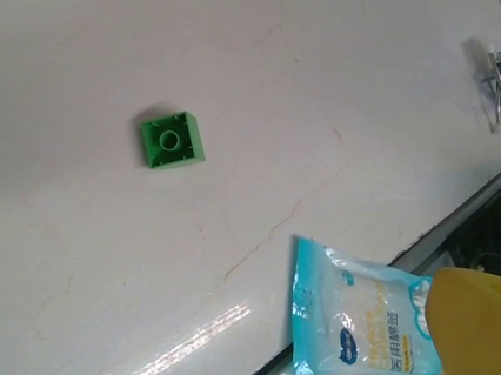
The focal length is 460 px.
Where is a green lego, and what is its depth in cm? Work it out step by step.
Pixel: (172, 138)
Opposite edges: (145, 147), (199, 135)
Size in pixels = √((199 - 145)² + (147 - 135)²) = 55 px
Real size ≈ 3.6 cm
Distance from the camera = focal length · real size / size in pixels = 460 · 3.6 / 55 = 30.1 cm
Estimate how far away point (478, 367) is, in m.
0.078
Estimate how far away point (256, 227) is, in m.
0.340
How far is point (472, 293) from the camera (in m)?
0.079
